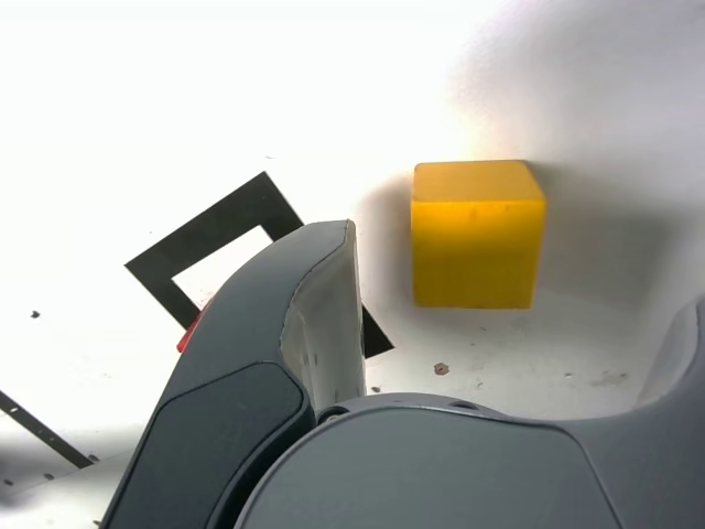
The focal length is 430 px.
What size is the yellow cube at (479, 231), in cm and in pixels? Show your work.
Real size: about 5.4 cm
Opposite edges: (479, 161), (479, 308)
Apparent size = 308 - 161 = 147 px
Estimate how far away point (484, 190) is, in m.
0.137
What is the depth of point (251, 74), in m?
0.161
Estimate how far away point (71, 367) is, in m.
0.269
